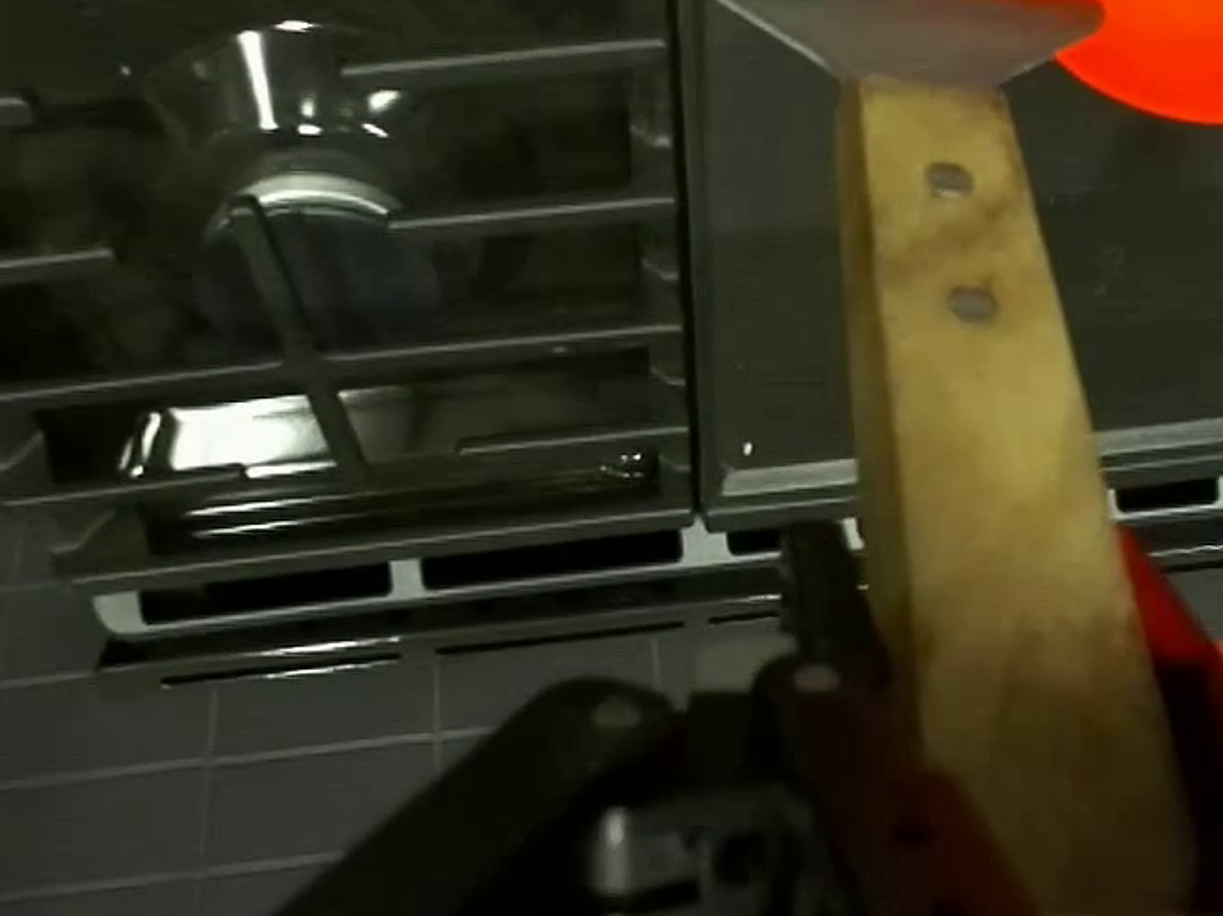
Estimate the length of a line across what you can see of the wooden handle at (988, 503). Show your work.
Physical size ~ 2.8 cm
Endpoints: (863, 535), (1102, 476)
Size in pixels = sqrt((1102 - 863)**2 + (535 - 476)**2) = 246 px
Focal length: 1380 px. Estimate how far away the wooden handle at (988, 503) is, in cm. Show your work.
Distance = focal length * physical size / size in pixels = 1380 * 2.8 / 246 = 15.7 cm
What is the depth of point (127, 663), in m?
0.58
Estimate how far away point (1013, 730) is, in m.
0.14
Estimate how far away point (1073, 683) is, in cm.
14.0
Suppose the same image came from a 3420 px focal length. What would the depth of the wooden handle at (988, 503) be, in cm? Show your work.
Distance = focal length * physical size / size in pixels = 3420 * 2.8 / 246 = 38.9 cm
